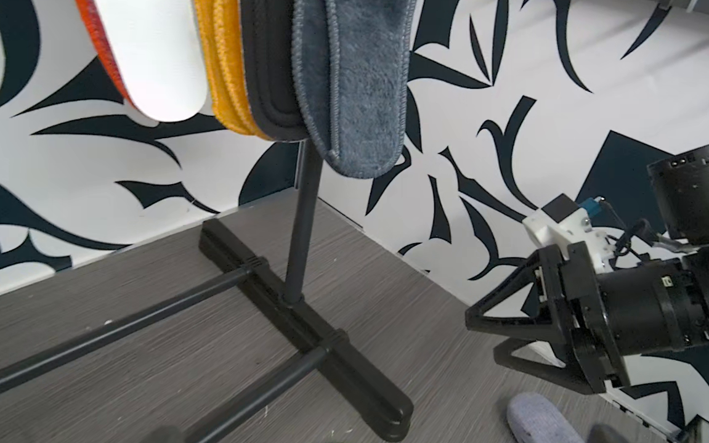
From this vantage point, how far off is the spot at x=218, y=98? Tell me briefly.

Depth: 31 centimetres.

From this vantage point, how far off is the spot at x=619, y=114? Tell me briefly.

Depth: 49 centimetres.

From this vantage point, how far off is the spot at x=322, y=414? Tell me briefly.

Depth: 45 centimetres.

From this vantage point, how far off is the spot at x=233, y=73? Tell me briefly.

Depth: 30 centimetres.

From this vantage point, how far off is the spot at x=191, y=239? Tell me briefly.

Depth: 63 centimetres.

